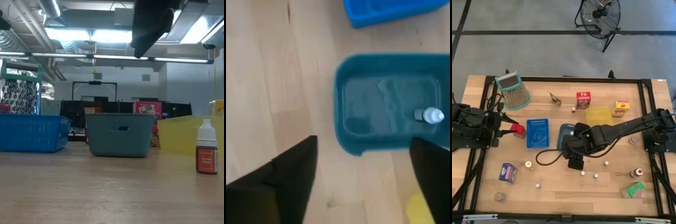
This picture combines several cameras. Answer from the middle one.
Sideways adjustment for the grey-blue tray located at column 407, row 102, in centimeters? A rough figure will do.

Right by 7 centimeters

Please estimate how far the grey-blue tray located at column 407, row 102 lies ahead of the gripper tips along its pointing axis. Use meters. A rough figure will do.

0.16 meters

